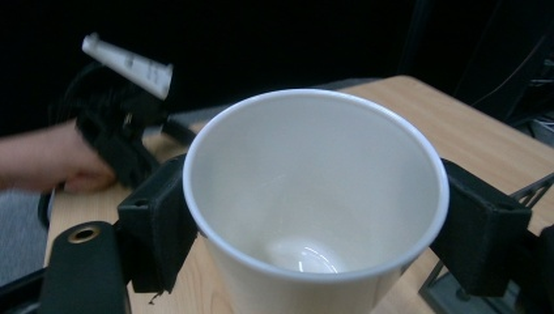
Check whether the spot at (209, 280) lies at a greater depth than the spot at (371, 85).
no
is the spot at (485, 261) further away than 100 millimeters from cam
no
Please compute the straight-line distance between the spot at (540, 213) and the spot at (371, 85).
318 millimeters
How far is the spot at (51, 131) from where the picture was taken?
266 millimeters
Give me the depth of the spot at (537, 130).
1481 millimeters
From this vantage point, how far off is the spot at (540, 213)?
302 millimeters
